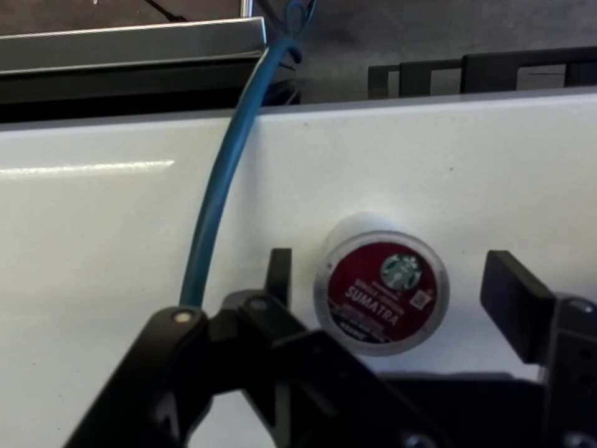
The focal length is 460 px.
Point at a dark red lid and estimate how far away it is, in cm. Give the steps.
Pixel: (381, 292)
Opposite edges: (314, 294), (448, 294)
Size in the image = 448 - 314 = 134 px
True size ~ 4.9 cm
Distance = focal length * true size / size in the image = 460 * 4.9 / 134 = 16.8 cm
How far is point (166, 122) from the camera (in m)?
0.189
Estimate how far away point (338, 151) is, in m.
0.190
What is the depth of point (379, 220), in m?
0.194
